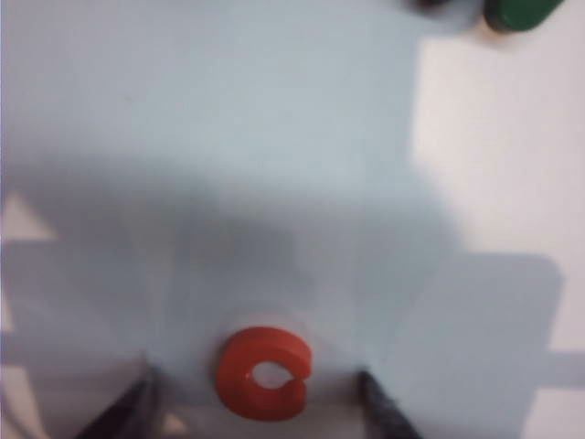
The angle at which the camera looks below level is 67 degrees.
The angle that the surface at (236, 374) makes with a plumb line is 89 degrees.
